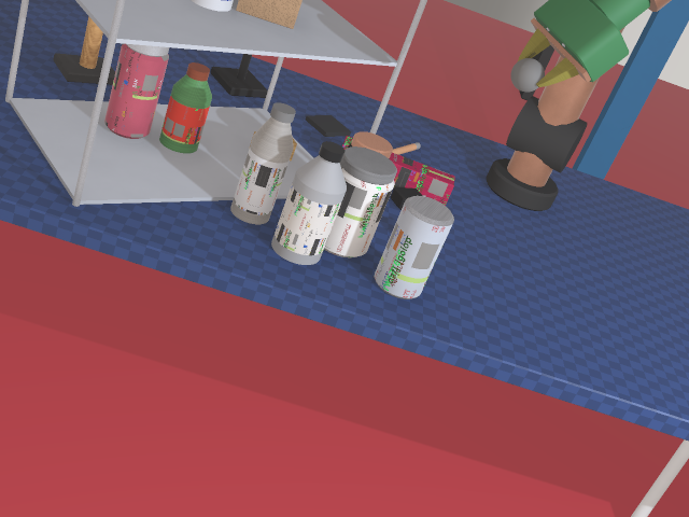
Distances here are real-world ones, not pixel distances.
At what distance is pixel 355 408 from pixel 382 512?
0.308 m

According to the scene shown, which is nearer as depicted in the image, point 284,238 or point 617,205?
point 284,238

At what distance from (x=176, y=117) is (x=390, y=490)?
1.019m

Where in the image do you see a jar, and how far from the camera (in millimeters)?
(136, 89), 1288 millimeters

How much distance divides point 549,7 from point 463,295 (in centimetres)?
39.3

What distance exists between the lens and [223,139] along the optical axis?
1430 mm

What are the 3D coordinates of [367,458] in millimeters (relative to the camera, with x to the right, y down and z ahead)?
(50, 433, 2062)

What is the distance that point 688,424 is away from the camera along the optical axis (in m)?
1.214

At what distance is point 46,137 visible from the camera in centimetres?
125.9

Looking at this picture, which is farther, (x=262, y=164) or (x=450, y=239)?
(x=450, y=239)

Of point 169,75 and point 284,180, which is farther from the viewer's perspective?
point 169,75

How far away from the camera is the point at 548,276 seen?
142.3cm

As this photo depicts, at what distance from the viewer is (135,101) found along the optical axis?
1297 mm

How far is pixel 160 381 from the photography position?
80.55 inches

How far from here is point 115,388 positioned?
1983 mm

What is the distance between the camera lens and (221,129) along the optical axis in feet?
4.775

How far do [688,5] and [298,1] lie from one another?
1.618 meters

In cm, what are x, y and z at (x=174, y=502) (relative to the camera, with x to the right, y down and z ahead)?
(-31.8, 45.7, 178.0)

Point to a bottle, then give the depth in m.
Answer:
(265, 167), 1.217 m

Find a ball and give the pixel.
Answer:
(526, 74)
